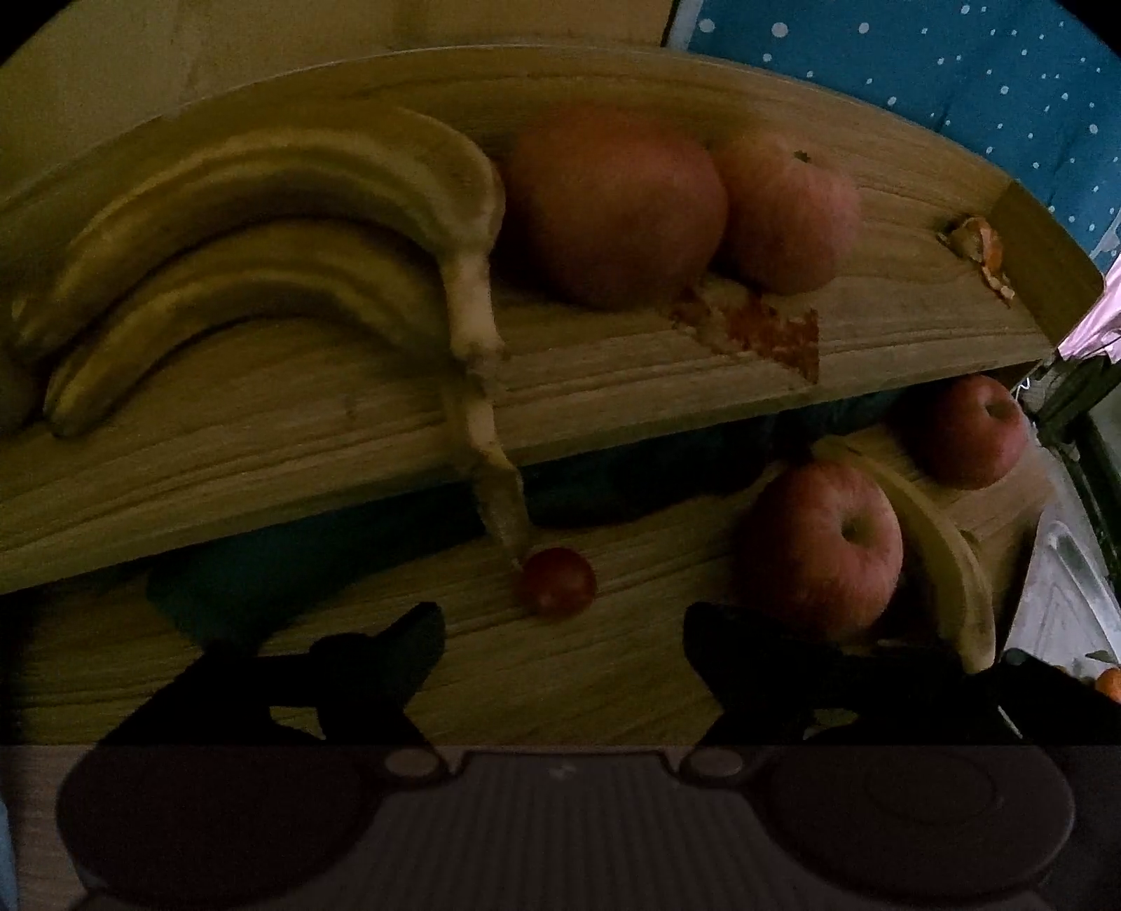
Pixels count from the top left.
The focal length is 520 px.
> How wide must the gripper open to fit around the small red tomato located at (559, 582)?
0.028 metres
> I need to know which of the banana located at (932, 547) and the orange peel scrap located at (981, 246) is farther from the camera.
the orange peel scrap
> Estimate depth: the apple located at (820, 547).
0.153 metres
> What's the camera's distance to the red stain located at (757, 330)?
0.169 metres
